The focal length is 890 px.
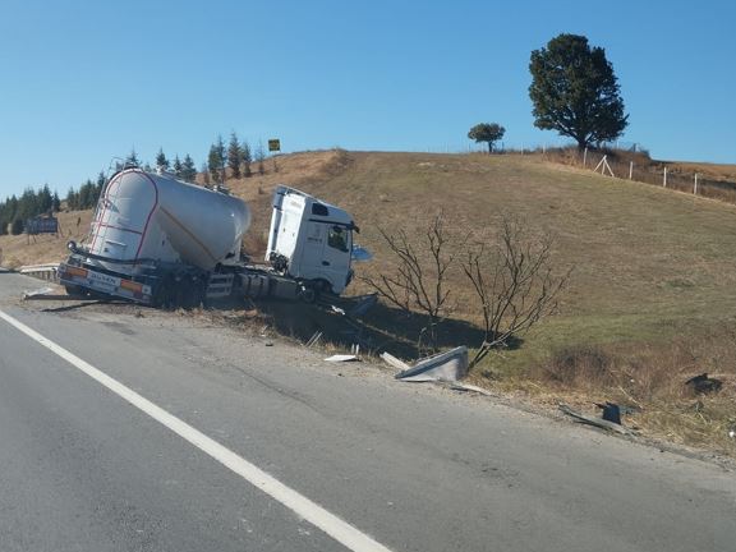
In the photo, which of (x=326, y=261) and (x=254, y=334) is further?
(x=326, y=261)

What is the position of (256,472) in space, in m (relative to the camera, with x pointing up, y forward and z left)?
(-1.53, 6.96, 0.87)

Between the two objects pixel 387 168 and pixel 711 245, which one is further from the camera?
pixel 387 168

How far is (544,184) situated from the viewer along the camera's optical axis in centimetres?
5937

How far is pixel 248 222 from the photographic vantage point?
26795 mm

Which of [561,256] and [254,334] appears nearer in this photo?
[254,334]

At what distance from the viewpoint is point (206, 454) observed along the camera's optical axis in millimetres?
7479

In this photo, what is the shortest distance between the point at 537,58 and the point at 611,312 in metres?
52.1

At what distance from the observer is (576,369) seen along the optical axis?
668 inches

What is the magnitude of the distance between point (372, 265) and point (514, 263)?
69.1ft

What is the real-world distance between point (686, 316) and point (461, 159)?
156 feet

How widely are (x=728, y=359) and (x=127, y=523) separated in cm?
1161

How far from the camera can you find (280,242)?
29.3m

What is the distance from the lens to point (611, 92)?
75.3m

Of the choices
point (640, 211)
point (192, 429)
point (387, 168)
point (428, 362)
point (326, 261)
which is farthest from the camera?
point (387, 168)

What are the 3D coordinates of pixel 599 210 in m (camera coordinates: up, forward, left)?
(3.82, 51.78, -13.44)

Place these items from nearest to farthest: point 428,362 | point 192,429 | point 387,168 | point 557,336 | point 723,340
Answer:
point 192,429 → point 428,362 → point 723,340 → point 557,336 → point 387,168

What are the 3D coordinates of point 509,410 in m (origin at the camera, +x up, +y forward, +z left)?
(-1.48, 9.85, -1.55)

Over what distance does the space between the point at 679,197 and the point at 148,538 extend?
54.9 metres

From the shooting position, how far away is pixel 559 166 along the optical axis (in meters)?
67.9

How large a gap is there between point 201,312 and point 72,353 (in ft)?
23.9

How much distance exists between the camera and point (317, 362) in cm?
1327

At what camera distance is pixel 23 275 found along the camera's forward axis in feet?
128
